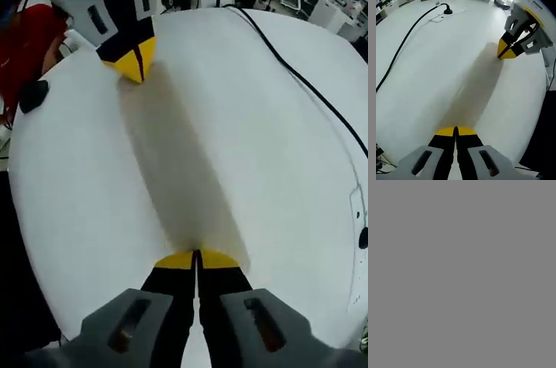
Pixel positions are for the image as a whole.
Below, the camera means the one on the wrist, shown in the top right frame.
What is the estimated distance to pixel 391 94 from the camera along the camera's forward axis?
0.397ft

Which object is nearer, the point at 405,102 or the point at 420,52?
the point at 405,102

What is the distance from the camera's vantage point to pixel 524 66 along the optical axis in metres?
0.216

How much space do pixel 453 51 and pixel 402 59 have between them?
0.133 m

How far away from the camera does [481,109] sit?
0.513 feet

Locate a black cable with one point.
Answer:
[390, 65]

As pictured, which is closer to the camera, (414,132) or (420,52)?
(414,132)

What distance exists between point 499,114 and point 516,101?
0.069m

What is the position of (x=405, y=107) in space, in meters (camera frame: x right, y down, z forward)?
(-0.123, 0.037, 0.125)

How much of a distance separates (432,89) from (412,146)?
14.1cm

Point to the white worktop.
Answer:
(435, 67)

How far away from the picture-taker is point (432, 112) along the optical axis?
137 millimetres

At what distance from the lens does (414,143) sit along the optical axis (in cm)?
11.3

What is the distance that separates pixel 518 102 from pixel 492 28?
26.9 cm

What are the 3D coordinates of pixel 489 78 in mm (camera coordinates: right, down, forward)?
(52, -25, 172)

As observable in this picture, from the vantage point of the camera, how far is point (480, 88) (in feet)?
0.537

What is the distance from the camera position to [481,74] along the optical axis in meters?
0.170

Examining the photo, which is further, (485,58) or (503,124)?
(485,58)

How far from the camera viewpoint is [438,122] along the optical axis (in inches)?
5.32
